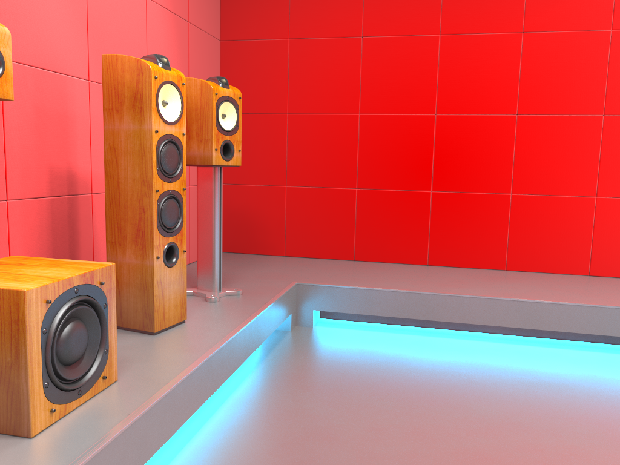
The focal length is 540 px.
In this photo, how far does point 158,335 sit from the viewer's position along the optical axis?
2042 millimetres

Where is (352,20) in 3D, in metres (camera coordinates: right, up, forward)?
(0.28, 1.40, 3.54)

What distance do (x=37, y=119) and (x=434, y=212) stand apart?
2.42 metres

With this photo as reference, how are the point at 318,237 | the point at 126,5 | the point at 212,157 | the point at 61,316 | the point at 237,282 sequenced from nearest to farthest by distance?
the point at 61,316, the point at 212,157, the point at 126,5, the point at 237,282, the point at 318,237

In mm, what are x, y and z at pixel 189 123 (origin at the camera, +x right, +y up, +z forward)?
(-564, 513, 2518)

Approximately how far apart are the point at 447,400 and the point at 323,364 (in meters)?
0.60

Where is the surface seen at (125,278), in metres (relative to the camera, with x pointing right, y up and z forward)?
(-0.71, -0.18, 2.06)

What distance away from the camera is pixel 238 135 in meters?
2.60

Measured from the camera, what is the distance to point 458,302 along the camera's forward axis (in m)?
2.82

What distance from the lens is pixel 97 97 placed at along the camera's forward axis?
2438mm

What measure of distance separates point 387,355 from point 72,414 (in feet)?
5.12

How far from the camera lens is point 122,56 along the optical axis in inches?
76.8

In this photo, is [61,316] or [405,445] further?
[405,445]

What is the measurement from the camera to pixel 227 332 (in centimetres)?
209

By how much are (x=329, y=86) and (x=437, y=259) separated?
4.49ft

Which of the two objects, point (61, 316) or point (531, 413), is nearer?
point (61, 316)

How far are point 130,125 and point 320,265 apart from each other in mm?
1829

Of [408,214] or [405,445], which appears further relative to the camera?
[408,214]

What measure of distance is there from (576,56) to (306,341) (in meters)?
2.37

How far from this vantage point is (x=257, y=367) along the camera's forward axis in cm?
241

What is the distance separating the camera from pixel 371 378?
231 centimetres

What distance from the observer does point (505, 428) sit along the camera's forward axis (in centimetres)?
189

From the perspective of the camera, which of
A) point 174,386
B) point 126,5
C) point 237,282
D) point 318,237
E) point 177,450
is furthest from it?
point 318,237
